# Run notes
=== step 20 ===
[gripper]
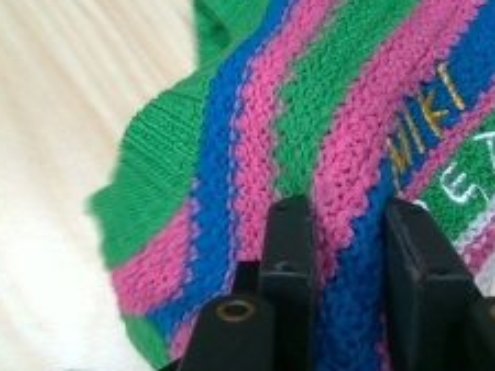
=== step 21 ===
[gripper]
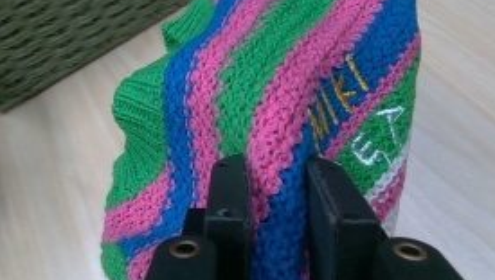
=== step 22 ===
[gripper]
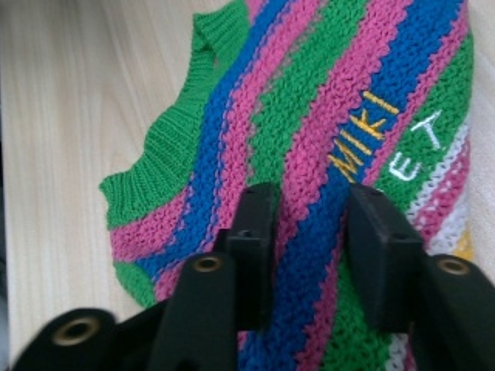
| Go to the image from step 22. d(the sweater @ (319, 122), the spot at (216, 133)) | 1.5 in |
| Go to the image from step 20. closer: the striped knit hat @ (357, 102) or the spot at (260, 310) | The spot at (260, 310) |
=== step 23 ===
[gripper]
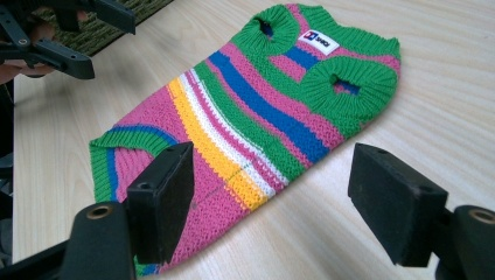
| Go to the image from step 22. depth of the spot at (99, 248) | 6.1 in |
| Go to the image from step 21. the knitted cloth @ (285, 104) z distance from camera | 3.9 in |
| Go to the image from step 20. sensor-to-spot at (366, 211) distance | 3.6 in |
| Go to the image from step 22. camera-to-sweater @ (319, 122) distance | 4.0 in |
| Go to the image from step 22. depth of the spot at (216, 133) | 4.7 in |
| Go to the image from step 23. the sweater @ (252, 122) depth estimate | 7.6 in |
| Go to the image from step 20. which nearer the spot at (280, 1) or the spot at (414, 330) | The spot at (414, 330) |
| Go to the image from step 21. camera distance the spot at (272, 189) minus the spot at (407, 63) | -1.2 in |
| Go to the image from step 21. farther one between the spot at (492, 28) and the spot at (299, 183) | The spot at (492, 28) |
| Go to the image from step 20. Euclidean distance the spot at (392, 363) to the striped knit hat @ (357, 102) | 2.2 in |
